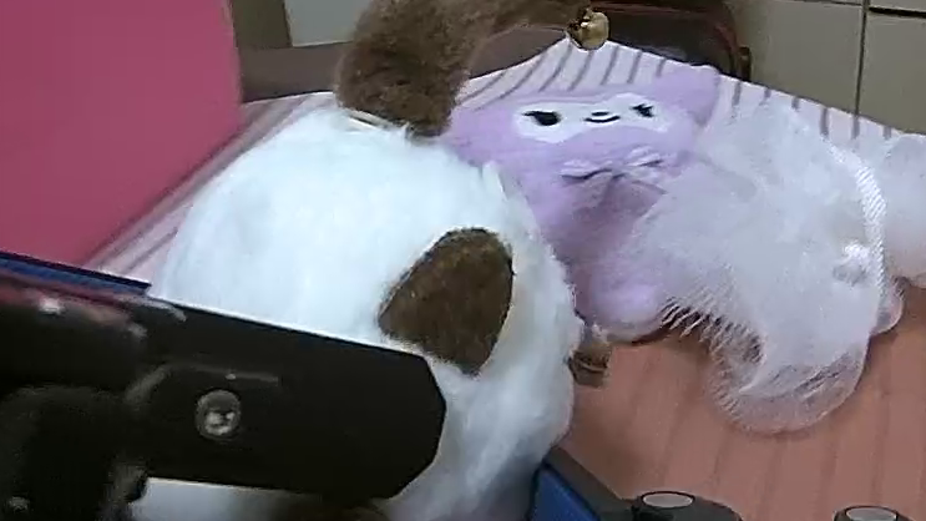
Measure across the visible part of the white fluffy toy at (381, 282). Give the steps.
Real size ≈ 6.0 cm
Opposite edges: (164, 263), (573, 299)
Size in pixels = sqrt((573 - 164)^2 + (299 - 263)^2) = 411 px
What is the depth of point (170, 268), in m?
0.14
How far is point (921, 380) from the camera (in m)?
0.20
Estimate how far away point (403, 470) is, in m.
0.11
